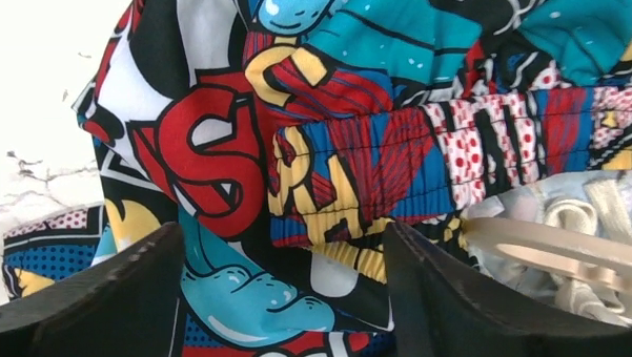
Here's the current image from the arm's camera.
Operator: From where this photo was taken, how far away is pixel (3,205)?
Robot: That's 201 mm.
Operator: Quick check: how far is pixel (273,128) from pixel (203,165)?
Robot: About 27 mm, straight-line.
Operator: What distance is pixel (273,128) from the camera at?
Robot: Around 157 mm.
